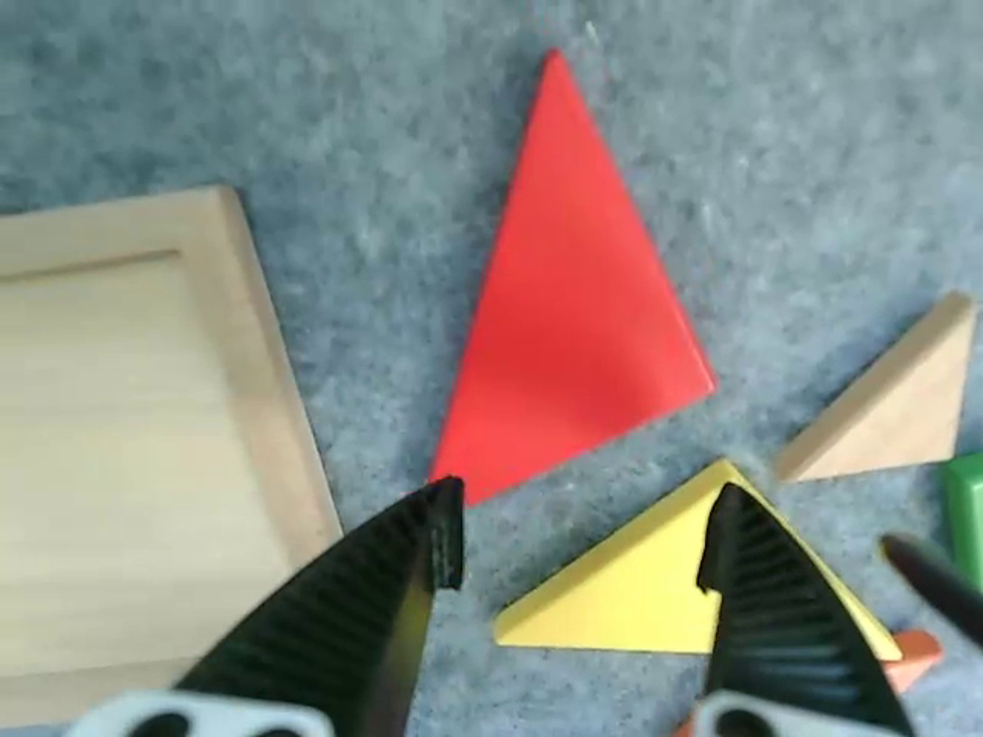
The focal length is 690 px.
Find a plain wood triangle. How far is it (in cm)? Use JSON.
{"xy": [891, 412], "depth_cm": 13.4}
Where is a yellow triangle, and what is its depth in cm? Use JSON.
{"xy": [676, 591], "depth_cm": 15.5}
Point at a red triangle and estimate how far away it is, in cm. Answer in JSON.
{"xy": [576, 307], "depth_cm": 13.0}
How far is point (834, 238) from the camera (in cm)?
13.0
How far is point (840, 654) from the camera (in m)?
0.082
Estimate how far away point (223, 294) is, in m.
0.127
